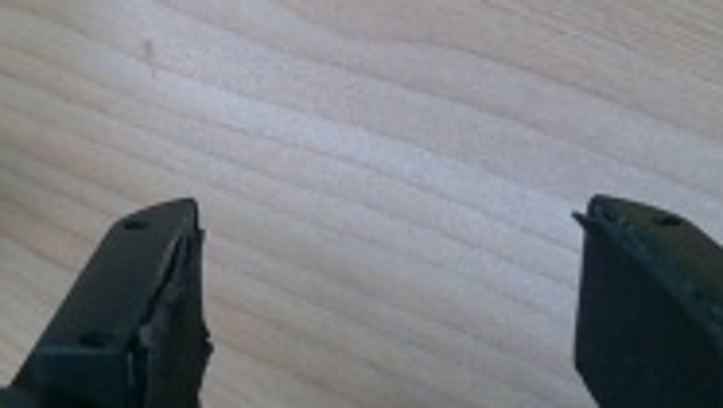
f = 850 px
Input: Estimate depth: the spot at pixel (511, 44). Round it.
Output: 17 centimetres
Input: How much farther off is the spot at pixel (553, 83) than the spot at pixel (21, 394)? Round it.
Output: 9 centimetres
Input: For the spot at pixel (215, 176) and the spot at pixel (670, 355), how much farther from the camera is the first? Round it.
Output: 8 centimetres
